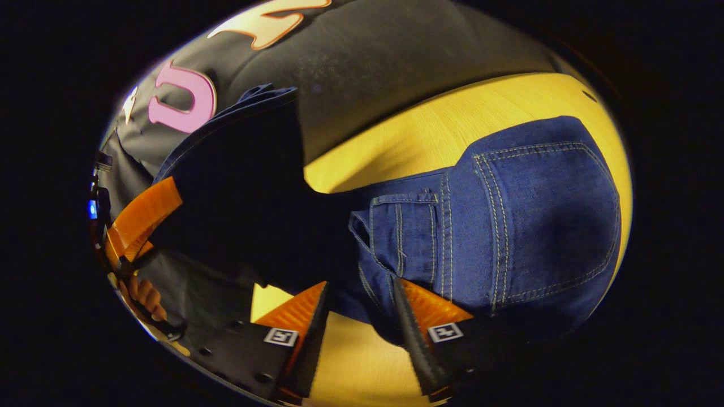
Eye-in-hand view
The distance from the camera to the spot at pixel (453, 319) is 6 centimetres.
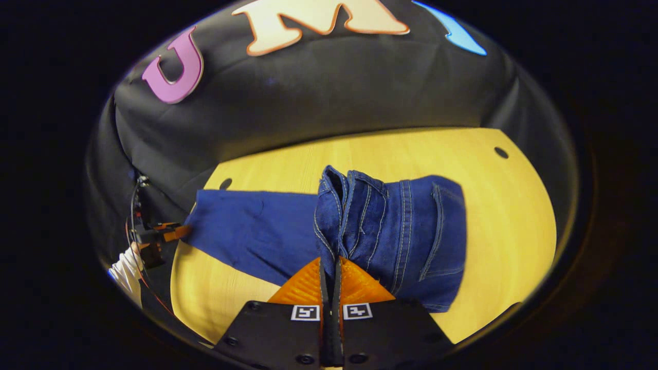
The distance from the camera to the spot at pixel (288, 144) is 38 centimetres.
